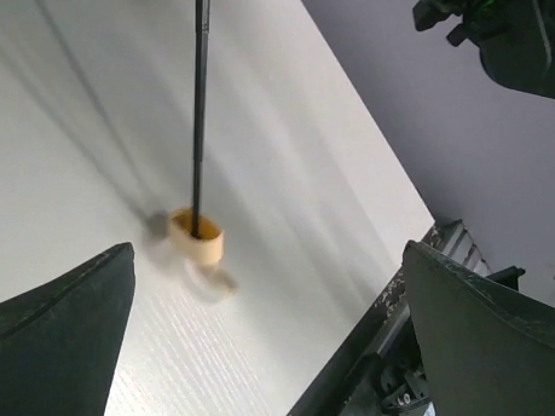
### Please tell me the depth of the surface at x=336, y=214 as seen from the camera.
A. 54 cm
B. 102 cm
A. 54 cm

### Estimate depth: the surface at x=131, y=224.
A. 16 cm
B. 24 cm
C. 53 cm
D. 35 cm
D. 35 cm

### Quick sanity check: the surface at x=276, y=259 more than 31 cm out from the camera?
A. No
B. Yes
B. Yes

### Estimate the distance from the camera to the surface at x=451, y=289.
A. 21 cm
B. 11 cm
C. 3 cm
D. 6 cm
B. 11 cm

